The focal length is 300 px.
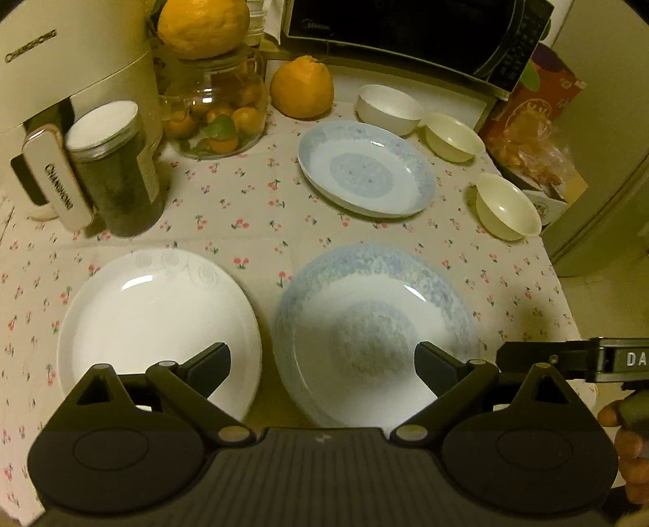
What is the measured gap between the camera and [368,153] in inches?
15.32

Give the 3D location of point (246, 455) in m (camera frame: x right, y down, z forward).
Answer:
(-0.015, 0.036, 0.051)

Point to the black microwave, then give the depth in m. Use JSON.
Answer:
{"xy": [405, 33], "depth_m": 0.341}

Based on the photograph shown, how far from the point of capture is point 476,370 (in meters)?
0.088

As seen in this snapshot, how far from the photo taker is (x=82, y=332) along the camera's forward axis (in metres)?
0.194

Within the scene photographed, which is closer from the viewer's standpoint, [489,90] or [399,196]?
[399,196]

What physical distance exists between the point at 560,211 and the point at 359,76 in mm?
715

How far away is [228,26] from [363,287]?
28.9cm

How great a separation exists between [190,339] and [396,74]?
53.8 cm

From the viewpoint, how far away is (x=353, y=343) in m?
0.248

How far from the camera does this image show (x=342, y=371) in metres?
0.234

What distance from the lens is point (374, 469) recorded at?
0.157 ft

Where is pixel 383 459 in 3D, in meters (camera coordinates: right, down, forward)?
(0.012, 0.036, 0.050)

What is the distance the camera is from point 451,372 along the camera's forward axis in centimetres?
10.4

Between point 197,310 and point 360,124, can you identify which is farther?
point 360,124

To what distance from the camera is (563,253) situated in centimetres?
72.4

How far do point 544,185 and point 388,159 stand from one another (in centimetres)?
60.5
